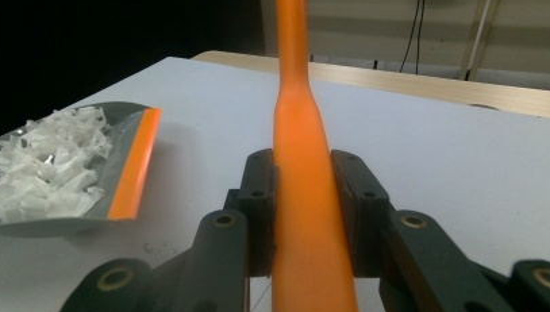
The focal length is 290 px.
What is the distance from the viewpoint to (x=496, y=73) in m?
1.223

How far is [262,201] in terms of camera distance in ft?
0.256

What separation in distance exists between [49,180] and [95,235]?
0.057 meters

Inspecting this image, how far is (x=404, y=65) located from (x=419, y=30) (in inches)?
6.44

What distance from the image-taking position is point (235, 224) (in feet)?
0.228

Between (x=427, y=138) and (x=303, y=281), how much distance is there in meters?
0.258

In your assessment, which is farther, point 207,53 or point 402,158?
point 207,53

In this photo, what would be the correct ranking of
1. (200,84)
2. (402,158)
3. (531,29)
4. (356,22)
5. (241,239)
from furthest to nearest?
(356,22) → (531,29) → (200,84) → (402,158) → (241,239)

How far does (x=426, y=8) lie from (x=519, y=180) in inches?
47.99

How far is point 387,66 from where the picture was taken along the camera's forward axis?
4.628ft

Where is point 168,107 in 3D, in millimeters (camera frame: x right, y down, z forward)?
(-152, -70, 420)

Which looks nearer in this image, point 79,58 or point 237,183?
point 237,183

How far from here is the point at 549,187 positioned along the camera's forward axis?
21.9cm

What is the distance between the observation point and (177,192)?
27.5 centimetres

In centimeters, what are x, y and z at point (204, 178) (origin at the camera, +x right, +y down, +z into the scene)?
(-6.8, 2.2, 28.4)

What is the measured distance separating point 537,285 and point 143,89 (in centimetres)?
52.3

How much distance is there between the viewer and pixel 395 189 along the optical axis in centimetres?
24.0

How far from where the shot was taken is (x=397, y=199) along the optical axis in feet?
0.758

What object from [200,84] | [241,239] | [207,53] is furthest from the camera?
[207,53]

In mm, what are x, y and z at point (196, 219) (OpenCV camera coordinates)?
(-65, 53, 245)

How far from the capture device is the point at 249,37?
50.01 inches

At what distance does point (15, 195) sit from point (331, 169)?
0.228 m

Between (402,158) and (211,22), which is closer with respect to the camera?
(402,158)
